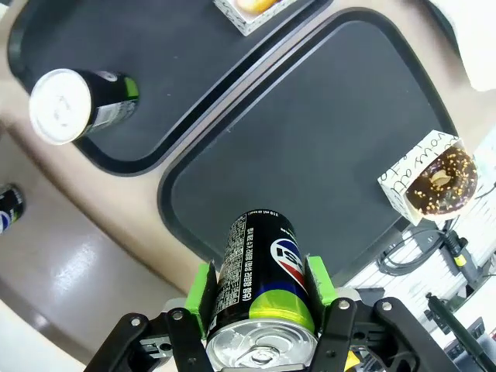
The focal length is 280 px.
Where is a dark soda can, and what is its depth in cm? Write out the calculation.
Position in the image: (260, 251)
Endpoints: (216, 290), (306, 290)
Size in the image = 306 - 216 = 90 px
Real size ~ 4.0 cm
Depth = focal length * real size / size in the image = 280 * 4.0 / 90 = 12.4 cm
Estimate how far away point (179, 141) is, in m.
0.282
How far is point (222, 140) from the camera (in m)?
0.287
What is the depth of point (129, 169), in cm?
28.6
